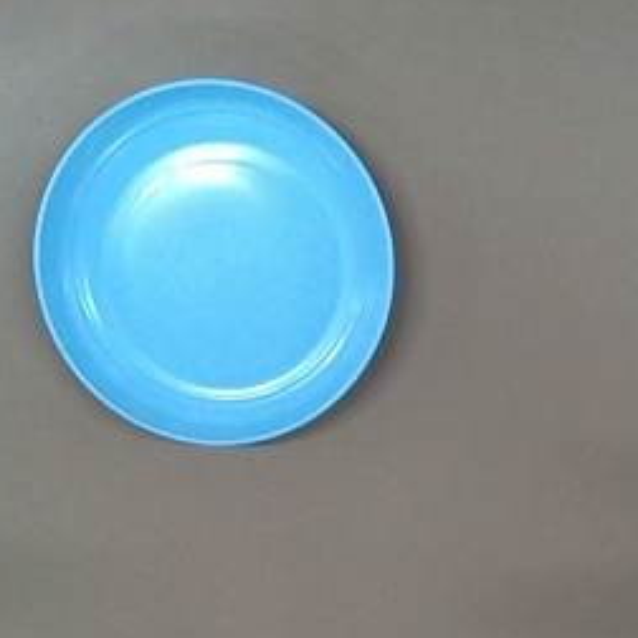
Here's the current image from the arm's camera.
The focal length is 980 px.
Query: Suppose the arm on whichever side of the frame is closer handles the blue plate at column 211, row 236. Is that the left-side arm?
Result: Yes.
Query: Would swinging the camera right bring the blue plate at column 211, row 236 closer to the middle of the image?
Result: No.
